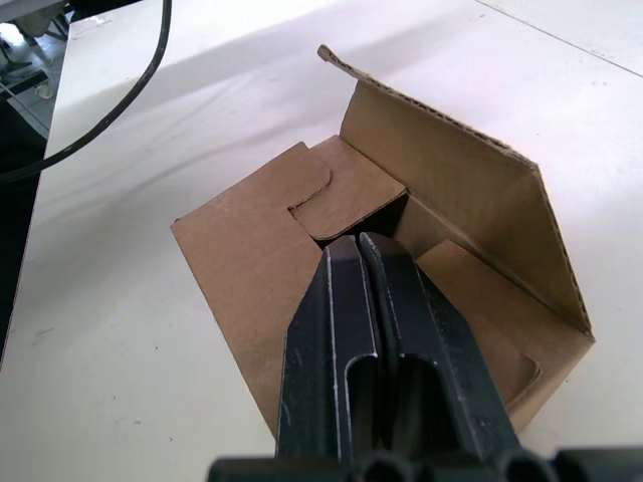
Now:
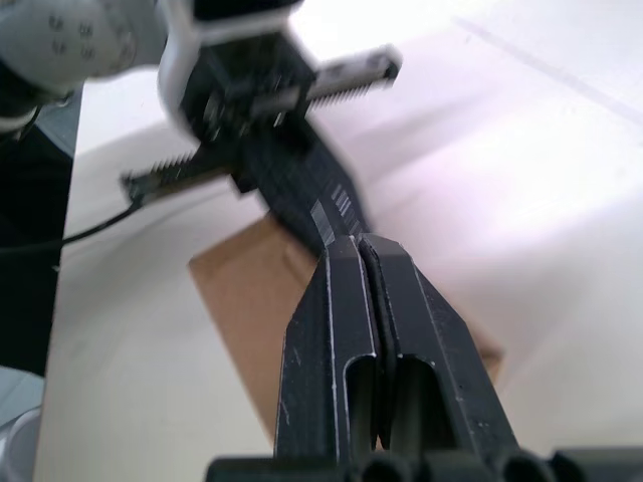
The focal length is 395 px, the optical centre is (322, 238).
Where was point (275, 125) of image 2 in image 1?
moved
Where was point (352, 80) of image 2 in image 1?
moved
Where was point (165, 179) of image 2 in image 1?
moved
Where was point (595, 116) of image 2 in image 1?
[609, 98]
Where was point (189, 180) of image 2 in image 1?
moved
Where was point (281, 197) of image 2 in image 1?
moved
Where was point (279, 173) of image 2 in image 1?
moved
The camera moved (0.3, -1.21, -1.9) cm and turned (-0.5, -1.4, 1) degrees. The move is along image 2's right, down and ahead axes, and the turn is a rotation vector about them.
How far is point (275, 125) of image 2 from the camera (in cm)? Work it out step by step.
In image 1: it moved, so can't triangulate
Depth ≈ 15.0 cm
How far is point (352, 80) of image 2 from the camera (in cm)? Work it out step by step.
In image 1: it moved, so can't triangulate
Depth ≈ 15.8 cm
